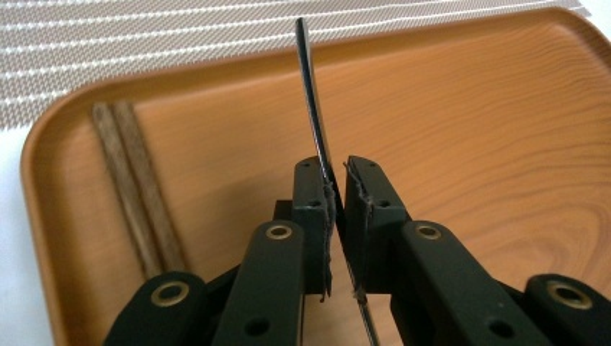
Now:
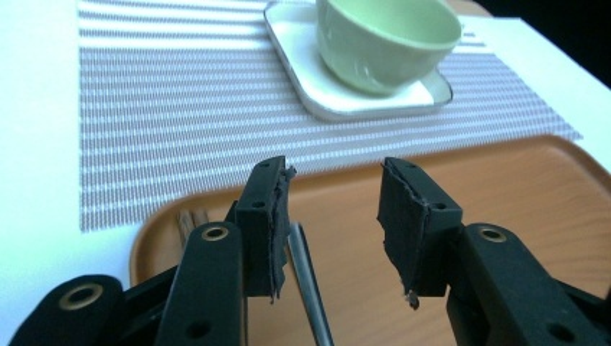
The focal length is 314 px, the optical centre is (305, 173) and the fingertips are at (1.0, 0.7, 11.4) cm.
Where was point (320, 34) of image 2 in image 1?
out of view
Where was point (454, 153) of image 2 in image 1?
[443, 28]
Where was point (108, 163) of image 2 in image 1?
out of view
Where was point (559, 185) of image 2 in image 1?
[562, 67]
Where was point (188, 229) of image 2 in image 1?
[106, 126]
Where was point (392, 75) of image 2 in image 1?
out of view
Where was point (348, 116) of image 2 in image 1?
out of view
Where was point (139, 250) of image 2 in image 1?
[33, 153]
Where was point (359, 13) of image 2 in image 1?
out of view
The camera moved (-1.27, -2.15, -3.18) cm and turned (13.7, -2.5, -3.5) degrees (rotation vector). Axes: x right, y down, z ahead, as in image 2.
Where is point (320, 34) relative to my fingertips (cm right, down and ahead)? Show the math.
Match in image 1: out of view, so can't triangulate
Depth ≈ 24.5 cm
Right of the camera ≈ 1.2 cm
Down from the camera ≈ -11.0 cm
From the fingertips = (right, down, depth) − fingertips = (1.2, -11.0, 24.5) − (1.0, 0.7, 11.4) = (0.2, -11.7, 13.1) cm
If I closed now, would that point be between the fingertips? no
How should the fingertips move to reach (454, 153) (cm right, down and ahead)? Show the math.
Match in image 1: (443, 28)
Lens distortion: small
With the camera's turn undone = (443, 28) rotated by (-13.7, 2.5, 3.5) degrees = (455, 118)
Parallax in y = 118 − 153 = -35 px
Pixels from centre = 118 − 173 = -55 px
Depth = (focal length × move down − pixels from centre × move ahead) ÷ parallax = (314 × (-2.15) − (-55) × (-3.18)) ÷ (-35) = (-675.1 − 174.9) ÷ (-35) = -850 ÷ (-35) = 24.3 cm
Right of the camera = (x − centre x) × depth ÷ focal length = (454 − 305) × 24.3 ÷ 314 = 11.5 cm
Down from the camera = (y − centre y) × depth ÷ focal length = (153 − 173) × 24.3 ÷ 314 = -1.5 cm
From the fingertips = (right, down, depth) − fingertips = (11.5, -1.5, 24.3) − (1.0, 0.7, 11.4) = (10.5, -2.2, 12.9) cm
If I closed now, would that point be between the fingertips? no
